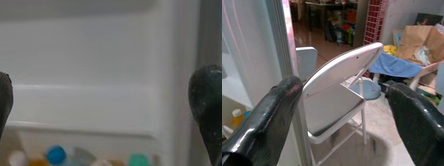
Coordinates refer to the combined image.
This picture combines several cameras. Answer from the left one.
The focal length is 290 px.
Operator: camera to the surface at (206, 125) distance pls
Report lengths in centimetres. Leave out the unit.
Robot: 9.2
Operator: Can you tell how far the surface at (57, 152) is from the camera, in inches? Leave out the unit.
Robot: 18.9
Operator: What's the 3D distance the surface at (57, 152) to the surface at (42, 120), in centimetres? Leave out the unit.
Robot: 10.3
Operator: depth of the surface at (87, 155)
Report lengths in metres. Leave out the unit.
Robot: 0.499
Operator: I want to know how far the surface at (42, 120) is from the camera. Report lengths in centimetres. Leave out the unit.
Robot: 39.8
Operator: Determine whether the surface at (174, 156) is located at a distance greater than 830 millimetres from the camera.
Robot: Nope.
